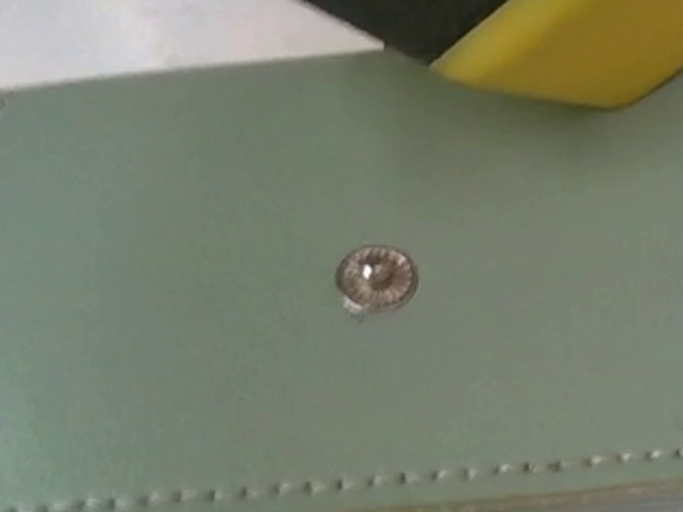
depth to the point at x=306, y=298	9.7 centimeters
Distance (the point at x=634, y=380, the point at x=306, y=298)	3.7 centimeters
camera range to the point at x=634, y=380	8.4 centimeters
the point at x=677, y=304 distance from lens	8.9 centimeters
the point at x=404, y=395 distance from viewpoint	8.7 centimeters
